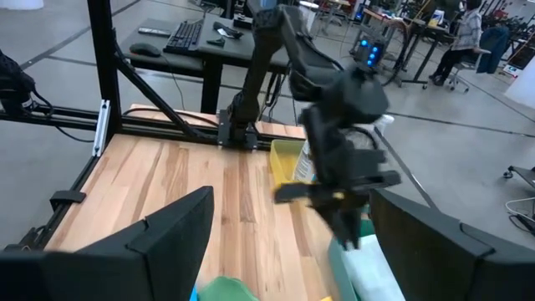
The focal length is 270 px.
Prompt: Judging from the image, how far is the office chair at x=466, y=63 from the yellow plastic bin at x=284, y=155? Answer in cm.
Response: 652.3

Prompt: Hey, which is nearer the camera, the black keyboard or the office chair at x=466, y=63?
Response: black keyboard

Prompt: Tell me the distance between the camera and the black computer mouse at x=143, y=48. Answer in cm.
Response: 111.2

